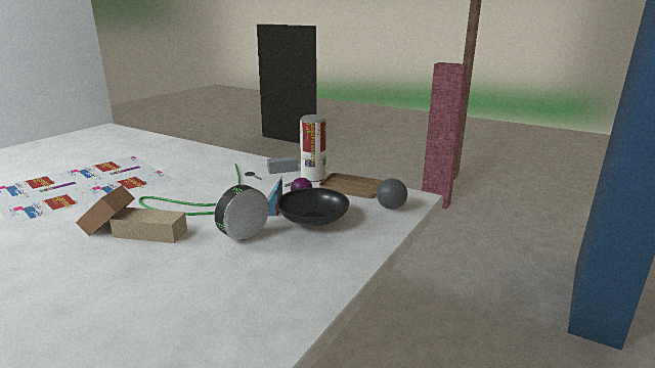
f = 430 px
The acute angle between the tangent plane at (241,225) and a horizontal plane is 90°.
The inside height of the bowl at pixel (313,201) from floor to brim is 3 cm.
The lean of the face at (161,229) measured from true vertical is 1°.
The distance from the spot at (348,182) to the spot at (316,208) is 15 cm.
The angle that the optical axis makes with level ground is 23°.
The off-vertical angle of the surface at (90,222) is 0°.
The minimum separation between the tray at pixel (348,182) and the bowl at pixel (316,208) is 6 cm.
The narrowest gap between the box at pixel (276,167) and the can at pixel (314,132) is 3 cm.
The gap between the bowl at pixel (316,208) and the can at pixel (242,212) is 2 cm.
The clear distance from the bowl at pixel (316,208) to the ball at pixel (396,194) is 6 cm.
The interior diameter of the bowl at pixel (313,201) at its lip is 12 cm.
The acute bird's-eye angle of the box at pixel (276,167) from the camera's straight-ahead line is 71°.
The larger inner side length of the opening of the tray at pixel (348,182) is 12 cm.
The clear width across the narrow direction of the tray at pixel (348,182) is 8 cm.
